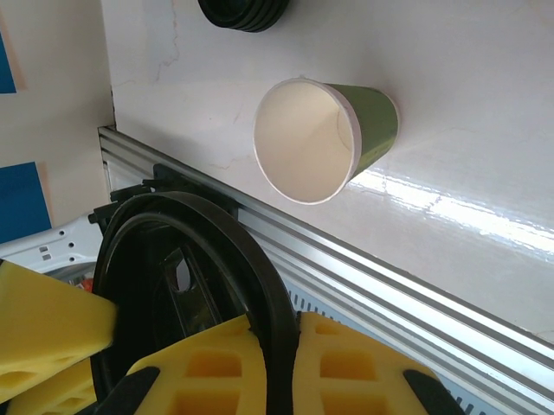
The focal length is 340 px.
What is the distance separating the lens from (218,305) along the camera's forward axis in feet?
0.381

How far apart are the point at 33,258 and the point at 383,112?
1.388 feet

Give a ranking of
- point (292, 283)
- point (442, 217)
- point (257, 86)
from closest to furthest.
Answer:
point (442, 217), point (257, 86), point (292, 283)

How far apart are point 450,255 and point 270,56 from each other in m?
0.268

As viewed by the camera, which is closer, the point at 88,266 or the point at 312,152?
the point at 312,152

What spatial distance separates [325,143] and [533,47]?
0.162m

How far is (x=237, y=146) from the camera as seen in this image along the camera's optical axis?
1.442 ft

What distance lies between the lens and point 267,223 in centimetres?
44.9

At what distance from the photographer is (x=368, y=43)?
0.958 ft

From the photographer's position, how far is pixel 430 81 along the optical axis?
0.270 metres

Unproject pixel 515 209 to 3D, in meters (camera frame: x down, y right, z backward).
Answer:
(0.002, 0.184, -0.258)

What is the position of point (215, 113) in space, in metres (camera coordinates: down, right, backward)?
(-0.124, -0.078, -0.448)

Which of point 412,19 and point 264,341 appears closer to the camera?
point 264,341

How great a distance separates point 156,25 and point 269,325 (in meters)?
0.512

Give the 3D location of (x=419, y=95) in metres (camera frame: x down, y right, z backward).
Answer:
(-0.092, 0.119, -0.278)

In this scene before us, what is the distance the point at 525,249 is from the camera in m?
0.262

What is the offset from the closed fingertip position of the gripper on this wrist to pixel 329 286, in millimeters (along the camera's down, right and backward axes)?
(62, 64, -317)

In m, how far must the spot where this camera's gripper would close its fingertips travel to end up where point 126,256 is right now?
0.065

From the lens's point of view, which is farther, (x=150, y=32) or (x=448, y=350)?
(x=150, y=32)

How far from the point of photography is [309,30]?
0.324 metres

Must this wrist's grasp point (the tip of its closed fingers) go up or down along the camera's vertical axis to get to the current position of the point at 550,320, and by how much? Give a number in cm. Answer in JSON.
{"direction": "down", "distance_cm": 5.5}

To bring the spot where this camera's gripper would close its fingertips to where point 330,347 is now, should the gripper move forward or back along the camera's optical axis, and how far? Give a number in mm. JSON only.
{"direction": "back", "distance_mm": 23}

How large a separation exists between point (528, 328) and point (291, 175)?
0.767 ft

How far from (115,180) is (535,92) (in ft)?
2.331

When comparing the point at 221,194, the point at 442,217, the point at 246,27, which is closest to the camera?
the point at 442,217

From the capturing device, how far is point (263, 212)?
1.469 feet

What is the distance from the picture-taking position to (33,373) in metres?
0.110
